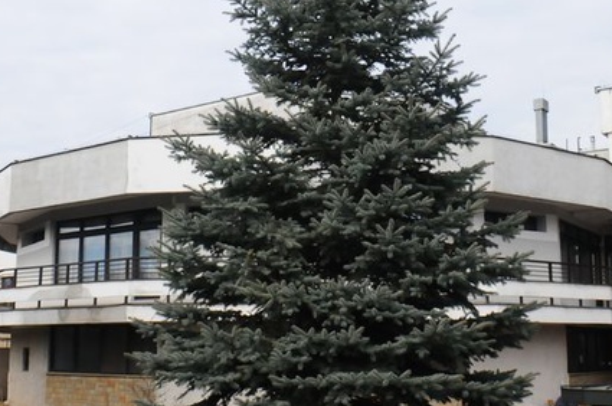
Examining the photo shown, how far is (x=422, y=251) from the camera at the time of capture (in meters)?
8.23

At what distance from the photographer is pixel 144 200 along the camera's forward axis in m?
25.2

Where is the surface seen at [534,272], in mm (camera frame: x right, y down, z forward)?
(6687, 2044, 25812)

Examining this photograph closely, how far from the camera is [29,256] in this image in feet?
94.8

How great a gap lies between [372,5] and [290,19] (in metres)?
1.03

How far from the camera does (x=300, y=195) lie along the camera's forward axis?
29.3 ft

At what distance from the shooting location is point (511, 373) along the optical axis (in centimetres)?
879

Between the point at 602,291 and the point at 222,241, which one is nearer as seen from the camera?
the point at 222,241

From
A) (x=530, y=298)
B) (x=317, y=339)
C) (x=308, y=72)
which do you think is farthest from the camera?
(x=530, y=298)

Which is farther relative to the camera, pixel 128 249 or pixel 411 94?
pixel 128 249

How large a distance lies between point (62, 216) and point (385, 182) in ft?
66.4

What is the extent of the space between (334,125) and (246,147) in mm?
927

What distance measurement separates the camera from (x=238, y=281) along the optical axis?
8.47 m

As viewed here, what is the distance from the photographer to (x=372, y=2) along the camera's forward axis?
9.80 metres

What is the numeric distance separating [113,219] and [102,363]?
4389mm

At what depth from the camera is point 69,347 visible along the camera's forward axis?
88.8 ft

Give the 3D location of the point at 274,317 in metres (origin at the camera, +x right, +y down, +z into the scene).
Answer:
(-0.31, 1.12, 8.61)

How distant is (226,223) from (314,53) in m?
2.18

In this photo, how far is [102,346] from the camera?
26.6 meters

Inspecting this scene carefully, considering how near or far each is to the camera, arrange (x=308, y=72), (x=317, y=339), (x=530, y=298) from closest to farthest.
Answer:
(x=317, y=339), (x=308, y=72), (x=530, y=298)

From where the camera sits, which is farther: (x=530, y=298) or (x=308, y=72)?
(x=530, y=298)

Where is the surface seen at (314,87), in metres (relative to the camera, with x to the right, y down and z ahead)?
(0.09, -1.27, 9.72)

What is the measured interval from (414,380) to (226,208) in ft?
8.10
